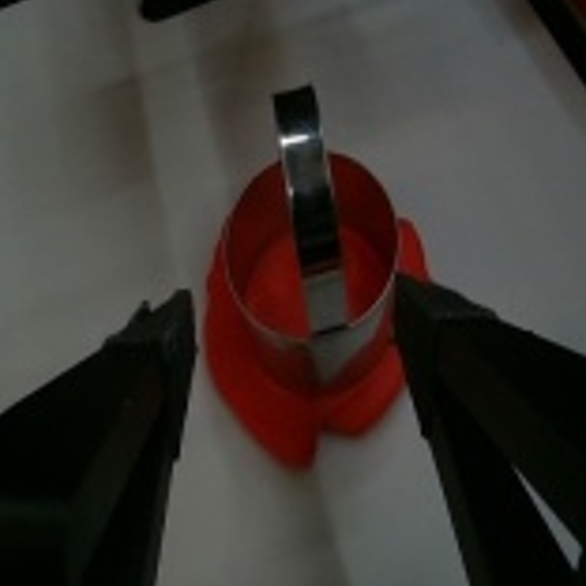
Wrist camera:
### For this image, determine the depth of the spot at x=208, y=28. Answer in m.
approximately 0.283 m

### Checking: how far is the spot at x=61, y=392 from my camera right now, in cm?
approximately 9.3 cm

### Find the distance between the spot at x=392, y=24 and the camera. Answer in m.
approximately 0.281 m

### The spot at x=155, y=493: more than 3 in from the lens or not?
yes

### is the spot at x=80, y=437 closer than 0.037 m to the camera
no

